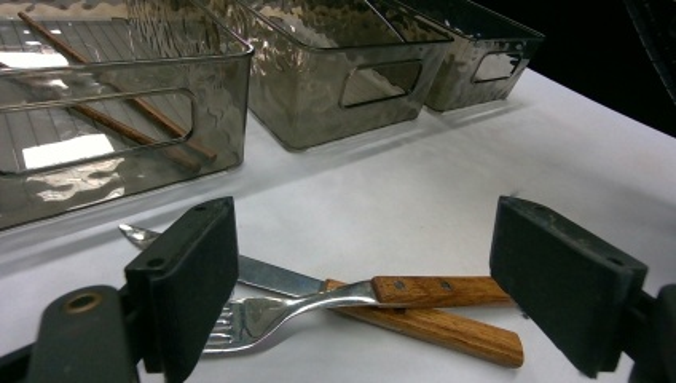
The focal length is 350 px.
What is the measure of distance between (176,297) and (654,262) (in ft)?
1.042

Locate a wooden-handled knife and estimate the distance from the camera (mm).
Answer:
(279, 278), 167 mm

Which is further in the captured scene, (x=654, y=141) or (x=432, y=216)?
(x=654, y=141)

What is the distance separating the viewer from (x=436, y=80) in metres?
0.332

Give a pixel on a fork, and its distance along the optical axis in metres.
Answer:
(319, 304), 0.152 metres

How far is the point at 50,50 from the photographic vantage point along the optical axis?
279 millimetres

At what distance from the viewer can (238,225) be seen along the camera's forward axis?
0.620 ft

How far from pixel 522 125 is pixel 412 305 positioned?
12.04 inches

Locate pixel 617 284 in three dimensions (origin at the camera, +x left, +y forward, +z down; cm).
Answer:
(-5.0, 6.1, 1.7)

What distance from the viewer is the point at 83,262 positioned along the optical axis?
15.4 cm

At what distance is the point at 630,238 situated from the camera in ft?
0.861

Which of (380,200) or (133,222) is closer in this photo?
(133,222)

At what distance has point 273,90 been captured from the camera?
23.7 centimetres

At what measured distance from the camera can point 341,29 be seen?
1.297ft

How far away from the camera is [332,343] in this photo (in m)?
0.151

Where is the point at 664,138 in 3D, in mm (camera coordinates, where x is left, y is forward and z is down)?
(-430, 449, -69)

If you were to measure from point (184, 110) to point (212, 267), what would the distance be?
20.5 centimetres

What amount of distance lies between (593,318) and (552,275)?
11 millimetres

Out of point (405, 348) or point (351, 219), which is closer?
point (405, 348)
